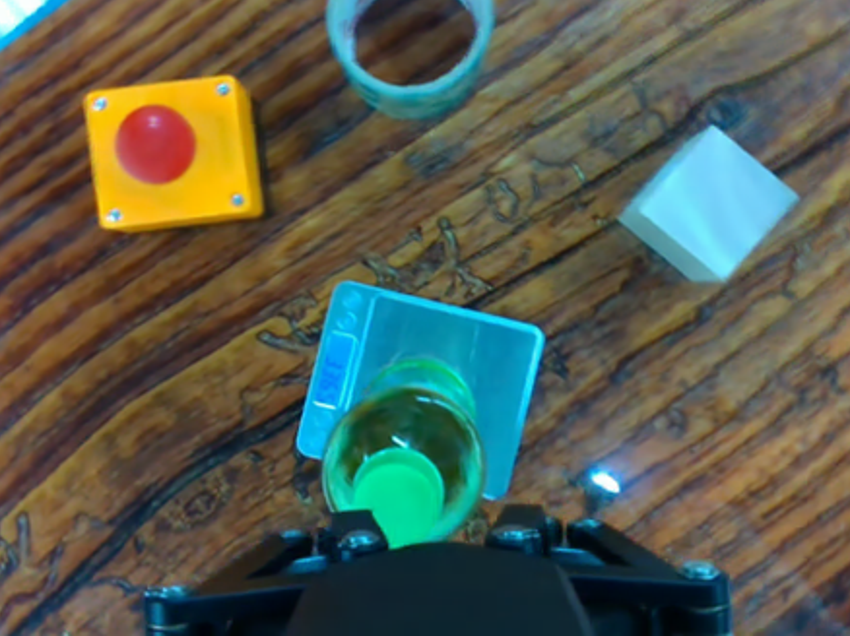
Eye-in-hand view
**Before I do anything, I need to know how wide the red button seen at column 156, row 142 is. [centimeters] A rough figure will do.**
4cm

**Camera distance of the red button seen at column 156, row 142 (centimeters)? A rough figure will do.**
44cm

